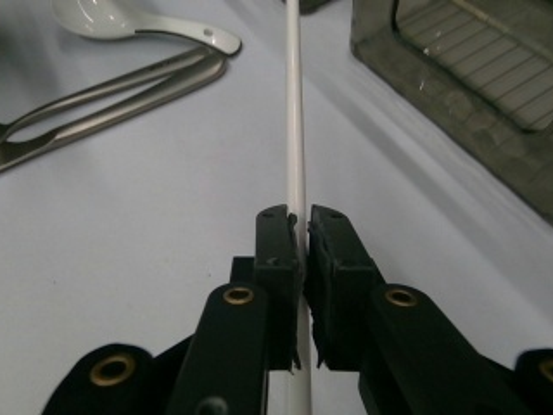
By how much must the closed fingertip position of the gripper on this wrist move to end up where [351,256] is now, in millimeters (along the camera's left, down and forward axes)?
(-11, 3, -39)

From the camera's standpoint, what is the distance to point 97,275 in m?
0.172

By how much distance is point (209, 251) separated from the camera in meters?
0.172

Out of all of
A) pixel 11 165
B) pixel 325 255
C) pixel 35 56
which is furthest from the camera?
pixel 35 56

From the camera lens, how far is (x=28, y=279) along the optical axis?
174mm

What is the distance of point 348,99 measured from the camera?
0.673ft

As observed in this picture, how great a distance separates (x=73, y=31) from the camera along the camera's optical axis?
240 millimetres

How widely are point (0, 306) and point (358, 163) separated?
18.3 centimetres

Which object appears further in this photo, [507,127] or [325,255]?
[507,127]

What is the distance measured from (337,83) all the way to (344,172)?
0.059m

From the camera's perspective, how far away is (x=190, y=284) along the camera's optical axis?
165mm

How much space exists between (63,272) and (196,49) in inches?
5.99

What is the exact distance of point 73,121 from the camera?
212 mm

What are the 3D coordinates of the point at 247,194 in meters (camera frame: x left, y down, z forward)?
(0.014, -0.006, 0.184)

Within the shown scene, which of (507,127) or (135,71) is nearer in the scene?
(507,127)

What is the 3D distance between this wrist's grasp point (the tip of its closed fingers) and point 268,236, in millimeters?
29

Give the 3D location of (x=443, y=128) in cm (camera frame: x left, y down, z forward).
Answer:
(-8.1, -3.9, 18.7)

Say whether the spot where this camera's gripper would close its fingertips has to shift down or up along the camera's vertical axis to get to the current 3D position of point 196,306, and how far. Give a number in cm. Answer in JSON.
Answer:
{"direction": "down", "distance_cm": 3.6}

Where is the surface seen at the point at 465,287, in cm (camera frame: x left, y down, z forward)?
(-7.5, 3.2, 15.2)

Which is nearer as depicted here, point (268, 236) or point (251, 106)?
point (268, 236)

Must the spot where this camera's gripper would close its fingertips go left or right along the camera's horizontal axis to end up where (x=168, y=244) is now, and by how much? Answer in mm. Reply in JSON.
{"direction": "left", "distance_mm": 55}

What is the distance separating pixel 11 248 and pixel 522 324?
0.759ft

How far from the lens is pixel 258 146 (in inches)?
7.76

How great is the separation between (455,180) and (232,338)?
0.152m

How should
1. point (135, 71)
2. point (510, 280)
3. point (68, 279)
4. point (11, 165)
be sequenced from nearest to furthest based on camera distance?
point (510, 280) → point (68, 279) → point (11, 165) → point (135, 71)

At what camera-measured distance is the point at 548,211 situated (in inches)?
6.23

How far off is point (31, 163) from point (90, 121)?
4.1 centimetres
